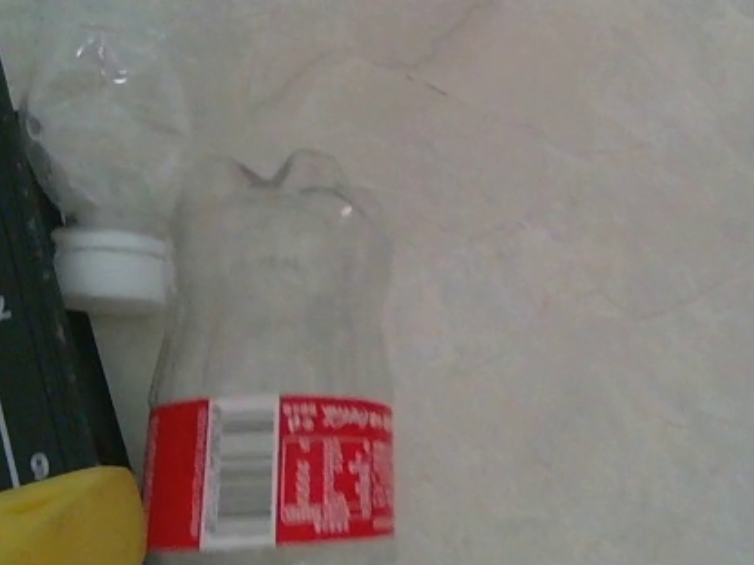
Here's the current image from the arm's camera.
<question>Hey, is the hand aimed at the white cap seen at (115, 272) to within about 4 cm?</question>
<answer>No</answer>
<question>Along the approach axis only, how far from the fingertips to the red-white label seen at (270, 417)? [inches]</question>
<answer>2.2 in from the fingertips.</answer>
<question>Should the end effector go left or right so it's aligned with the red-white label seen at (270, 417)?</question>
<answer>My answer: left.</answer>
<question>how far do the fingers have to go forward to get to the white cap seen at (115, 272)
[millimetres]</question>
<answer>98 mm forward.</answer>
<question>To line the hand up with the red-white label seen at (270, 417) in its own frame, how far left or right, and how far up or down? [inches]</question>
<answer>Move the gripper 1.6 in left and 1.3 in down.</answer>
